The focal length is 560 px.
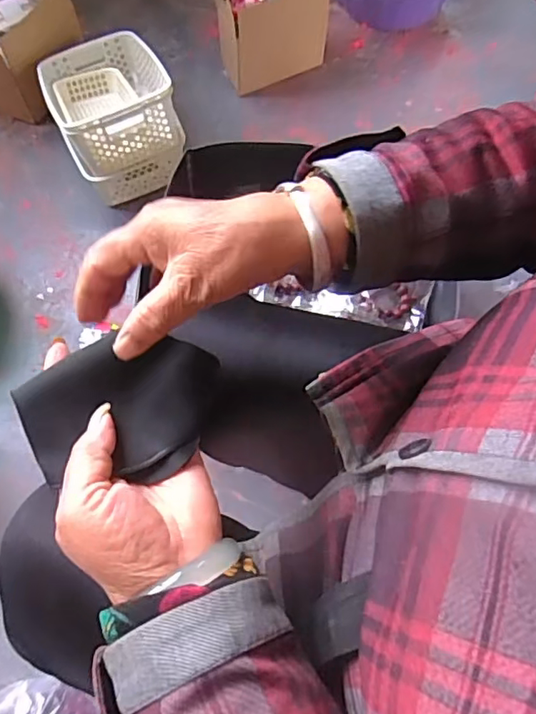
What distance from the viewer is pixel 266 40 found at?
104.5 centimetres

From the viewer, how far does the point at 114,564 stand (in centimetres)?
26.4

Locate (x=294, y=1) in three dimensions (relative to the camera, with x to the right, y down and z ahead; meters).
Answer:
(0.043, -0.660, 0.998)

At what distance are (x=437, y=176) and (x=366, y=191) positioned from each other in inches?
1.59

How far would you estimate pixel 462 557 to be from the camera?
0.739 feet

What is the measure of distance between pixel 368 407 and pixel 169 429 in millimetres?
135

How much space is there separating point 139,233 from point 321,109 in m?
0.943

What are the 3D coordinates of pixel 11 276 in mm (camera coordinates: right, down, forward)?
(-469, -150, 973)

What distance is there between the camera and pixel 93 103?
3.541 ft

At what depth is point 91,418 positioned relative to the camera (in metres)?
0.297

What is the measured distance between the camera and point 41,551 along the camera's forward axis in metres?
0.385

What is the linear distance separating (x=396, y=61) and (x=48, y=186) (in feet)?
2.479

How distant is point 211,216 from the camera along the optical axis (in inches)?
11.16

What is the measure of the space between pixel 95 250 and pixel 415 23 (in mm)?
1232

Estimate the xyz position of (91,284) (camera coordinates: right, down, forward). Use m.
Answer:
(-0.104, -0.043, 0.313)

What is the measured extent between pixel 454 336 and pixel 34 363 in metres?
0.685

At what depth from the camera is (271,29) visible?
3.383 feet

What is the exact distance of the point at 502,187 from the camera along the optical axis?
0.305m
